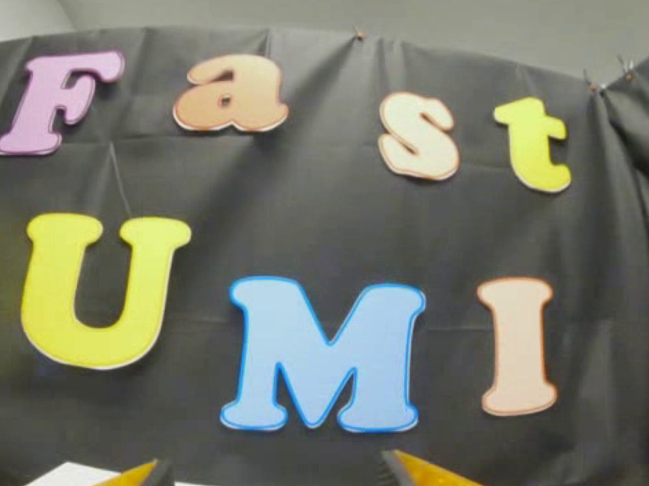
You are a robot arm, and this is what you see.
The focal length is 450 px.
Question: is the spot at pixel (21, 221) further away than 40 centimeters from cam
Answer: yes

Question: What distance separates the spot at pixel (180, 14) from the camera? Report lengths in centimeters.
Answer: 214.0 centimeters

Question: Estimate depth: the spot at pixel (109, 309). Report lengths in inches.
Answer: 29.0 inches

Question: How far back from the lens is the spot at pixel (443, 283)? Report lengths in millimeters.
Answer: 850 millimeters

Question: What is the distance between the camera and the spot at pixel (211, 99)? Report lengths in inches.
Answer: 36.3 inches

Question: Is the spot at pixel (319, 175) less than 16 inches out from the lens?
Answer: no

